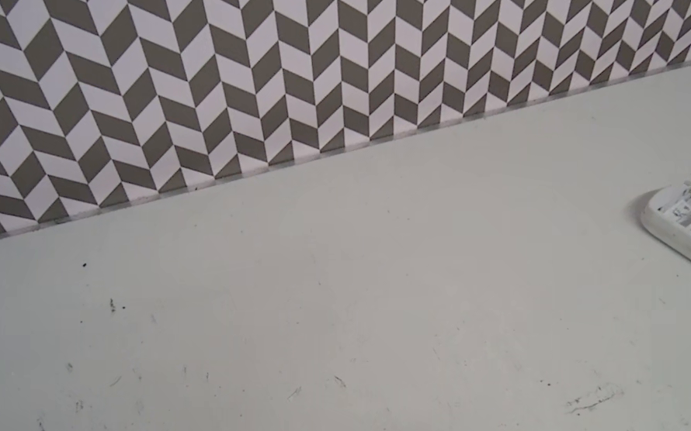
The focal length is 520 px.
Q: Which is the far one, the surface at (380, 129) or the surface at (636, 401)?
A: the surface at (380, 129)
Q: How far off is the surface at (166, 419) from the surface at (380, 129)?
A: about 12.9in
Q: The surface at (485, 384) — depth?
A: about 12.3in
